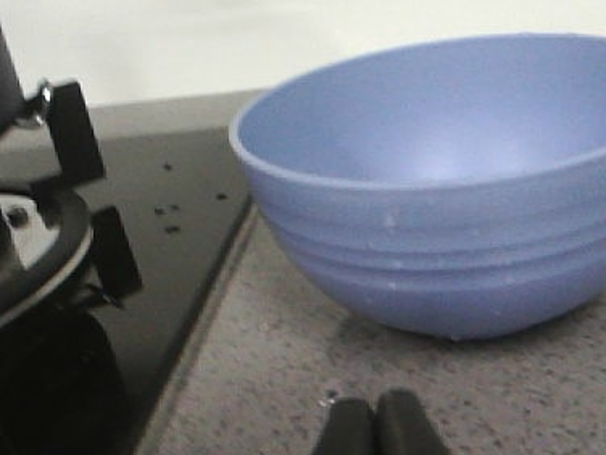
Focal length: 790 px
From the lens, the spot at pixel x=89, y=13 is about 0.588 meters away.
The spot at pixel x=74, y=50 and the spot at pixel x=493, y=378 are 0.462 meters apart.
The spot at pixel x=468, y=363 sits 0.246 meters from the camera.
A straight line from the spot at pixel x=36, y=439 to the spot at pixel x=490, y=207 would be 0.152 meters long.
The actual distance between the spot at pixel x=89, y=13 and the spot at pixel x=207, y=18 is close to 0.084 meters.
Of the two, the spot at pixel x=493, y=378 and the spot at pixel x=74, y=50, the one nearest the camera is the spot at pixel x=493, y=378.
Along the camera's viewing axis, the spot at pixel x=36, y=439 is 0.245 meters out.
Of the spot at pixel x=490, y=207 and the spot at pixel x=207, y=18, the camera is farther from the spot at pixel x=207, y=18.
